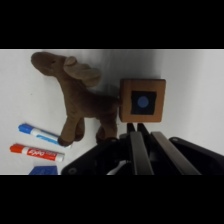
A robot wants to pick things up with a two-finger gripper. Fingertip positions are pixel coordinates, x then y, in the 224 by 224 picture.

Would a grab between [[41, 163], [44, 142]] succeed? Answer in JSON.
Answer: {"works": true}

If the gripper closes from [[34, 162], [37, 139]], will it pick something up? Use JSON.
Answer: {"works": true}

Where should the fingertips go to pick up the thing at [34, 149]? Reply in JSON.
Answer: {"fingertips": [[37, 158], [39, 145]]}

